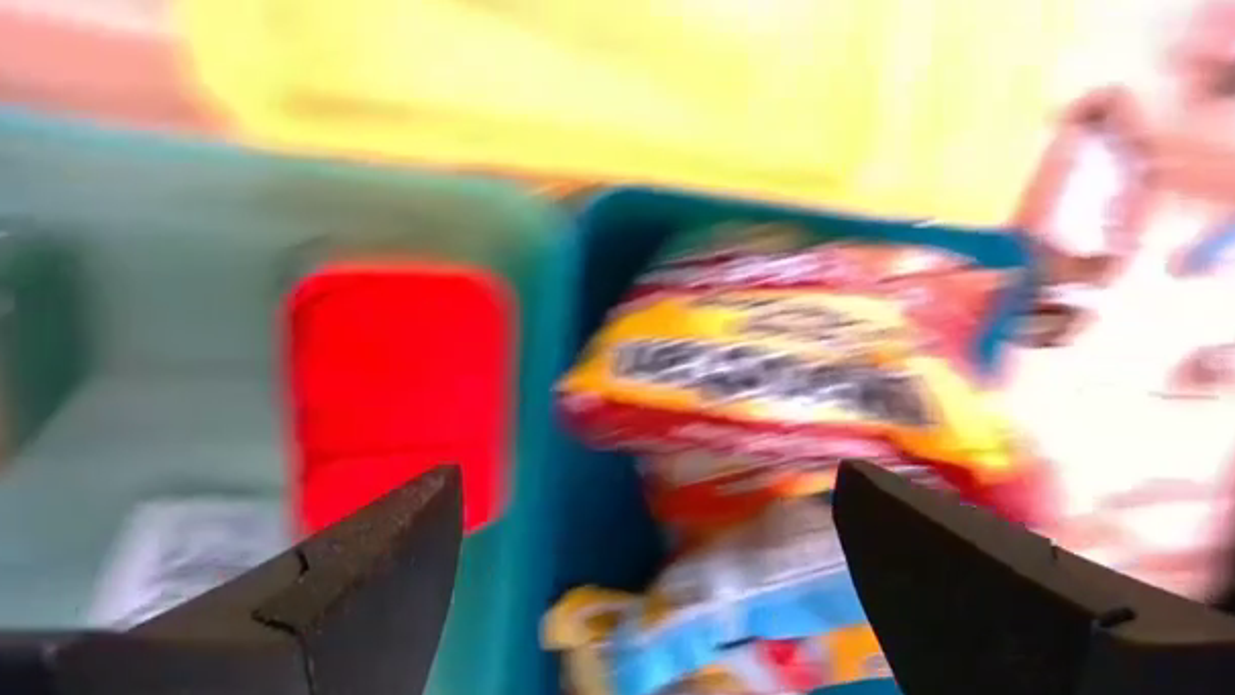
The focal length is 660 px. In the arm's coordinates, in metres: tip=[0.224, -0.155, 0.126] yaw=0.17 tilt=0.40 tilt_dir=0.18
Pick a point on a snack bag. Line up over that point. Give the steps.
Snack bag: pixel (799, 398)
Going straight down, the gripper lands at: (521, 358)
Gap right in the picture ≈ 0.066 m
Gap up in the picture ≈ -0.010 m
Picture right, in the arm's axes = (cos(yaw), sin(yaw)) = (cos(0.17), sin(0.17)) = (0.986, 0.169)
Picture up, in the arm's axes = (-sin(yaw), cos(yaw)) = (-0.169, 0.986)
Move = gap right × picture right + gap up × picture up = 0.066 × (0.986, 0.169) + (-0.010) × (-0.169, 0.986) = (0.067, 0.001) m
Target = tip + move = (0.224, -0.155) + (0.067, 0.001) = (0.291, -0.154) m
Length of the move = √(0.067² + 0.001²) = 0.067 m
Lined up before the move (within 0.02 m)? 0.067 ≥ 0.02, so no
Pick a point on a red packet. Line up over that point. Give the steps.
Red packet: pixel (400, 388)
Going straight down, the gripper lands at: (521, 358)
Gap right in the picture ≈ -0.034 m
Gap up in the picture ≈ 0.004 m
Picture right, in the arm's axes = (cos(yaw), sin(yaw)) = (cos(0.17), sin(0.17)) = (0.986, 0.169)
Picture up, in the arm's axes = (-sin(yaw), cos(yaw)) = (-0.169, 0.986)
Move = gap right × picture right + gap up × picture up = -0.034 × (0.986, 0.169) + 0.004 × (-0.169, 0.986) = (-0.034, -0.002) m
Target = tip + move = (0.224, -0.155) + (-0.034, -0.002) = (0.190, -0.157) m
Length of the move = √((-0.034)² + (-0.002)²) = 0.034 m
Lined up before the move (within 0.02 m)? 0.034 ≥ 0.02, so no
